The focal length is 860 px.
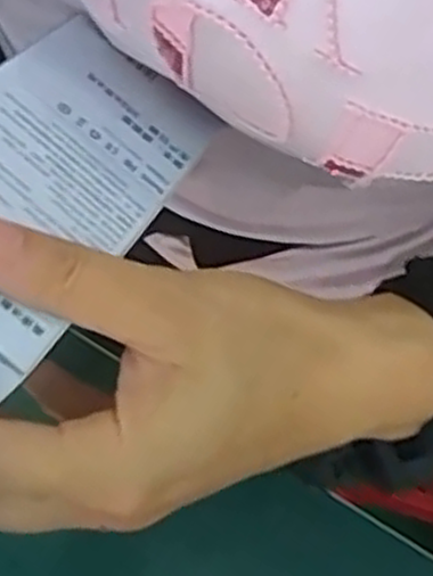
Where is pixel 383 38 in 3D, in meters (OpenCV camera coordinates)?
(0.035, -0.053, 0.180)

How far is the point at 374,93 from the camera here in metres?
0.19

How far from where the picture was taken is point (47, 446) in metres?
0.23

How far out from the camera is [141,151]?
29.2 centimetres

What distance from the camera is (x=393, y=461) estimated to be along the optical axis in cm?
30.3

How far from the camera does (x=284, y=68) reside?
19.6 centimetres

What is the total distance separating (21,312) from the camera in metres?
0.22

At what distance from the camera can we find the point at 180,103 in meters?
0.32

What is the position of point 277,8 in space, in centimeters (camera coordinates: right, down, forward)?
(1.3, -6.1, 18.5)

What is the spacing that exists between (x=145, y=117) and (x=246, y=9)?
0.12 m

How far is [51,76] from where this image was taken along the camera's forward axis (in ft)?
0.94

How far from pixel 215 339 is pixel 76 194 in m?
0.07

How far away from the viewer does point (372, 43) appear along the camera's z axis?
18.2 cm

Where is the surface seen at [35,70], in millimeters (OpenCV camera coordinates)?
(-62, -75, 284)
